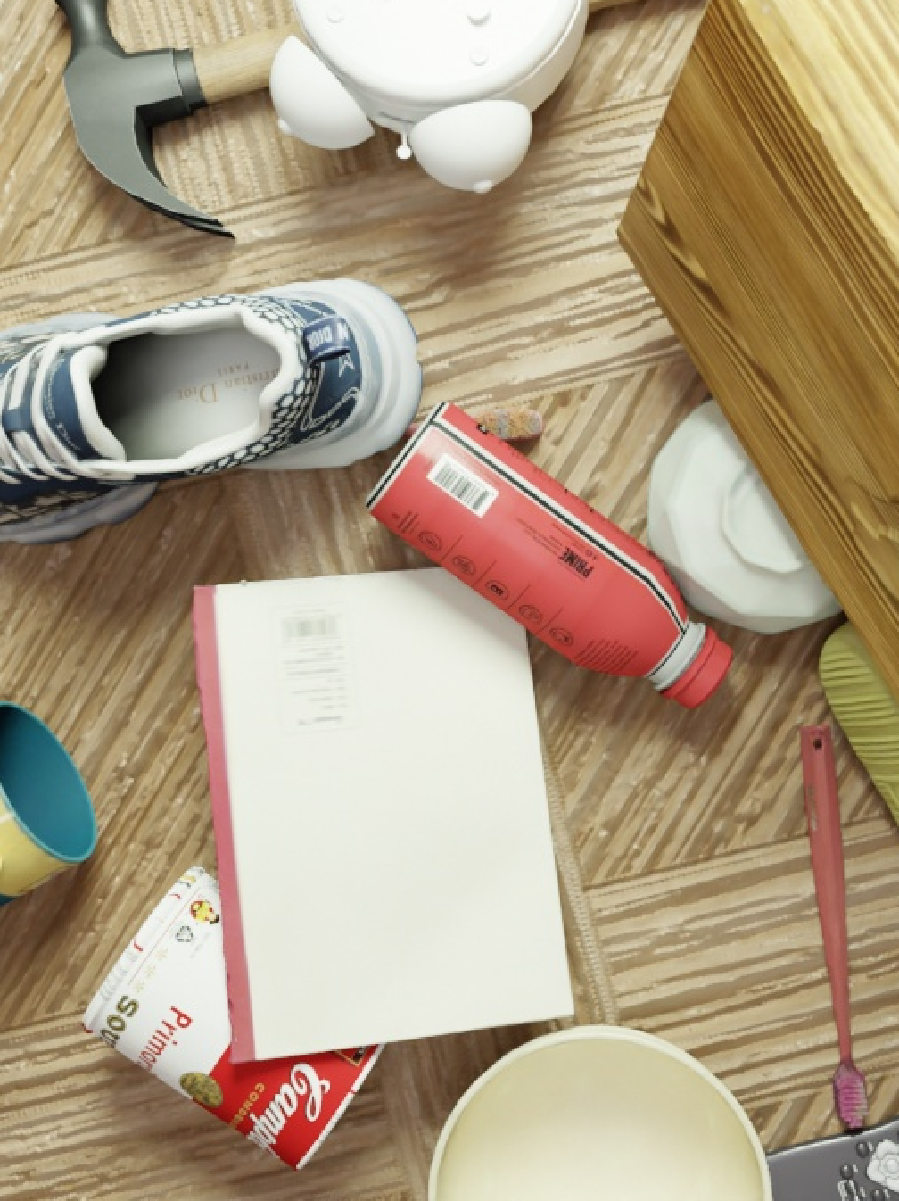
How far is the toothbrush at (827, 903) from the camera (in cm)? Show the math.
Opposite edges: (814, 724), (853, 1132)
Real size across the line of sight ≈ 19.2 cm
Apparent size = √((853 - 814)² + (1132 - 724)²) = 410 px
Focal length ≈ 1640 px
Depth = focal length · real size / apparent size = 1640 · 19.2 / 410 = 76.8 cm
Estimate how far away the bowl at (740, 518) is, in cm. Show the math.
Opposite edges: (687, 416), (815, 624)
Real size across the line of sight ≈ 11.0 cm
Apparent size = √((815 - 687)² + (624 - 416)²) = 244 px
Depth = focal length · real size / apparent size = 1640 · 11.0 / 244 = 73.9 cm
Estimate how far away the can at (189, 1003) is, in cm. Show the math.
Opposite edges: (129, 941), (354, 1099)
Real size across the line of sight ≈ 12.5 cm
Apparent size = √((354 - 129)² + (1099 - 941)²) = 275 px
Depth = focal length · real size / apparent size = 1640 · 12.5 / 275 = 74.5 cm
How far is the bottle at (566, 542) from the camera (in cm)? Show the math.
Opposite edges: (400, 449), (721, 683)
Real size across the line of sight ≈ 17.9 cm
Apparent size = √((721 - 400)² + (683 - 449)²) = 397 px
Depth = focal length · real size / apparent size = 1640 · 17.9 / 397 = 73.9 cm
